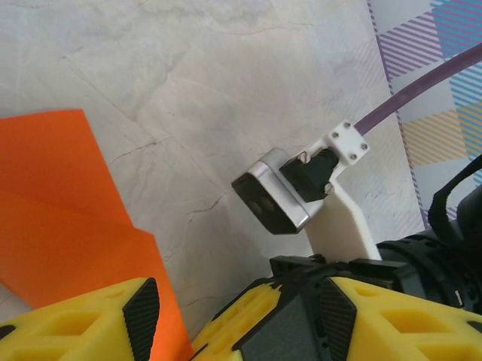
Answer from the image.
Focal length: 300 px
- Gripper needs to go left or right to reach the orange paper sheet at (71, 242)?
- left
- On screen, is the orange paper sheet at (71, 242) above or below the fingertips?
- above
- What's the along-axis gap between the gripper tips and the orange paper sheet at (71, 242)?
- 1.3 in
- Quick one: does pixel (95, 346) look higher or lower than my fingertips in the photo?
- lower
